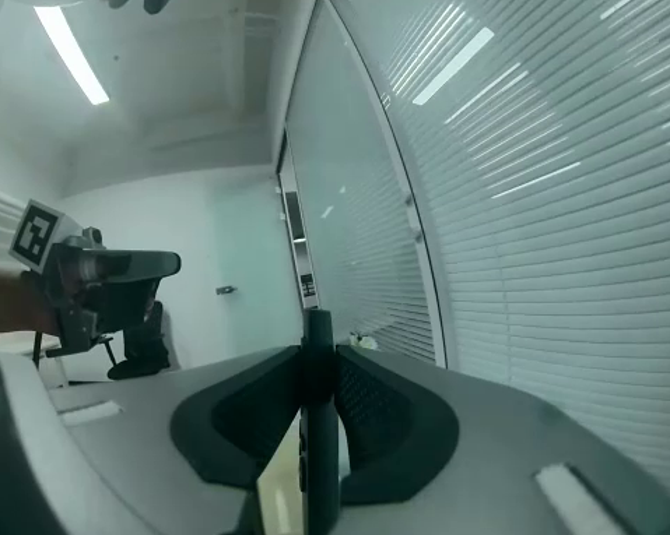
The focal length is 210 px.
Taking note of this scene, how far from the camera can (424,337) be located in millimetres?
588

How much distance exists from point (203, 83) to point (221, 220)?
1.681 metres

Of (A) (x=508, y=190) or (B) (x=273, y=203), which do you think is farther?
(B) (x=273, y=203)

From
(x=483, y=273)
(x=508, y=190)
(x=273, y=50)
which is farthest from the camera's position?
(x=273, y=50)

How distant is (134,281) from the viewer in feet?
0.543

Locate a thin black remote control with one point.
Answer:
[318,437]

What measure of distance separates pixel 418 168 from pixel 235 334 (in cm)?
232.1

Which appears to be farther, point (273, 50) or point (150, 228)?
point (150, 228)

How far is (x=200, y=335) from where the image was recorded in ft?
6.630

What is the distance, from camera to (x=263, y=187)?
232.3 cm

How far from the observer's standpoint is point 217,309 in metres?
2.093

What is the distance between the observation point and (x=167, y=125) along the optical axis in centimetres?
195.7

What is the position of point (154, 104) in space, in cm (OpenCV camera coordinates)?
(-220.4, -195.5, 160.7)

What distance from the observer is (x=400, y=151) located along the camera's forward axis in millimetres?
498

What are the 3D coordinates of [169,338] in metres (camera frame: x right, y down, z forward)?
(-1.785, 0.826, 1.912)

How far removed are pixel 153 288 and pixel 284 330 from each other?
224.9cm

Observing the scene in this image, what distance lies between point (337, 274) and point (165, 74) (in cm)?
279.1

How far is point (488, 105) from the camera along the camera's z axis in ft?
0.888
